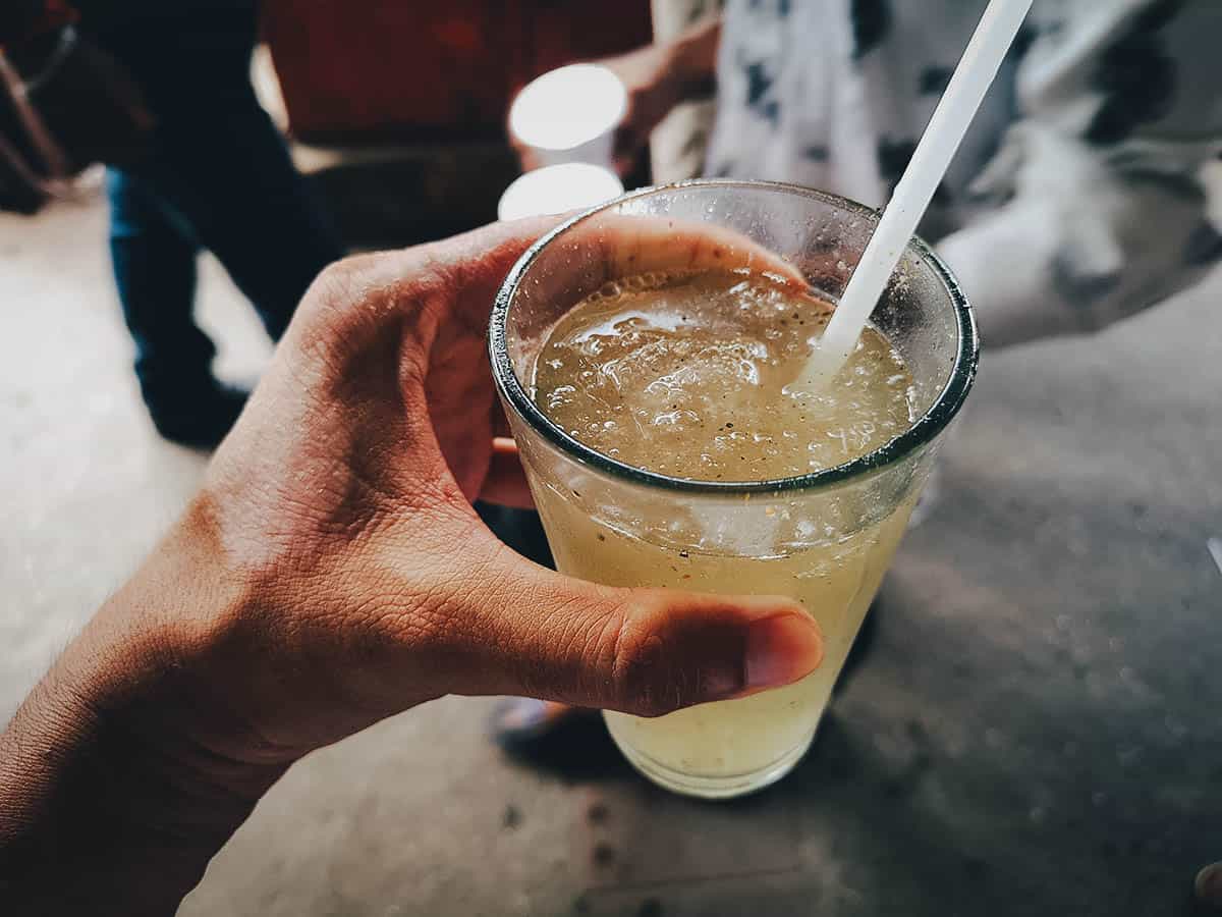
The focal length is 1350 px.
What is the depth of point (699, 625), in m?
0.235
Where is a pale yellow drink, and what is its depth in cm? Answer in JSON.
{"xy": [723, 429], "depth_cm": 25.4}
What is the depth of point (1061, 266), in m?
0.360
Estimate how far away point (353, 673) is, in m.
0.255
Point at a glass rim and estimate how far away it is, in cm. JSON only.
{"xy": [740, 487], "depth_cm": 21.7}
